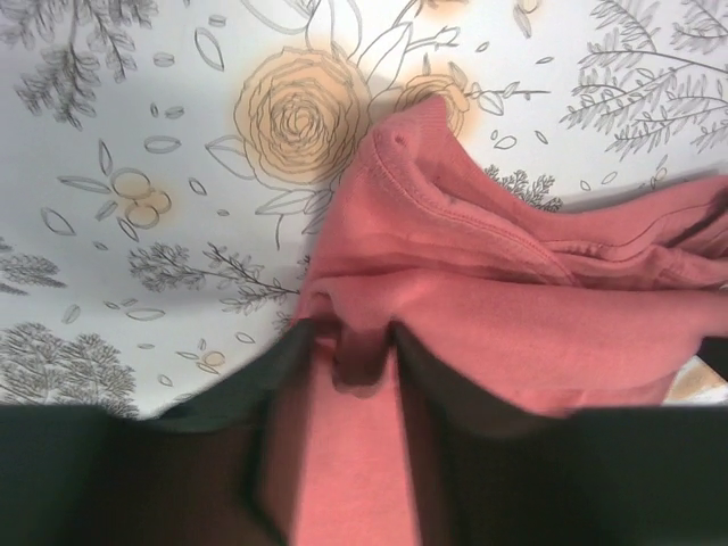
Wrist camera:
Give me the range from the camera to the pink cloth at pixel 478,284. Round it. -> 14 cm
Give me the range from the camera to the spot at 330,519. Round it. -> 20 cm
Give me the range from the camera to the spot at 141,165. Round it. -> 12 cm
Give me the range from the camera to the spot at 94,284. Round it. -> 13 cm
